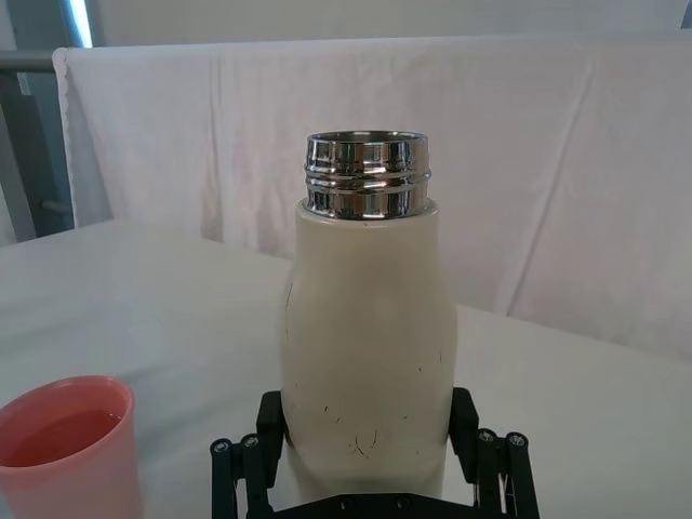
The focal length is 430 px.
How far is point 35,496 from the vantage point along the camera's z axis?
19.2cm

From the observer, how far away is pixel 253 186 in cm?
70.1

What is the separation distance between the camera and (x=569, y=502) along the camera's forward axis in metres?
0.281

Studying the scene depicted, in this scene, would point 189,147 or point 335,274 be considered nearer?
point 335,274

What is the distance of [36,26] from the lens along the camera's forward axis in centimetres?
104.5

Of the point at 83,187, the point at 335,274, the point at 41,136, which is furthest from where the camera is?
the point at 41,136

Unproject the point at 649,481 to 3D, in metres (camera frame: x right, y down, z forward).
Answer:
(0.213, 0.153, 0.300)

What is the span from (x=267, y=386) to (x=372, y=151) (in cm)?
30.2

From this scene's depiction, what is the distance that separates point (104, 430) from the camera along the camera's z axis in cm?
24.7

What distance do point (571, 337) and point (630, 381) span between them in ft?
0.269

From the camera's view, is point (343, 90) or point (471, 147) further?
point (343, 90)

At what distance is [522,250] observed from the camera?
20.51 inches

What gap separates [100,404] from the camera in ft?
0.798

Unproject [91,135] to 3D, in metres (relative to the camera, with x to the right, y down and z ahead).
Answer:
(-0.532, -0.269, 0.869)

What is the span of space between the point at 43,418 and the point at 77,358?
0.197 meters

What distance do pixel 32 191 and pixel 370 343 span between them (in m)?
1.282

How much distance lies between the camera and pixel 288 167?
65.5 cm

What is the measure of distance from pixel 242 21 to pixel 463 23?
44.5 cm

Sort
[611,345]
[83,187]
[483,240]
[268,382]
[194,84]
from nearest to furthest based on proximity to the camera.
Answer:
1. [268,382]
2. [611,345]
3. [483,240]
4. [194,84]
5. [83,187]

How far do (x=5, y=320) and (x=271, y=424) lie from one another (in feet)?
1.508

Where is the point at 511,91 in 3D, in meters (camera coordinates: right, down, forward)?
(0.181, -0.196, 0.474)

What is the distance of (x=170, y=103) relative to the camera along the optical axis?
0.735m
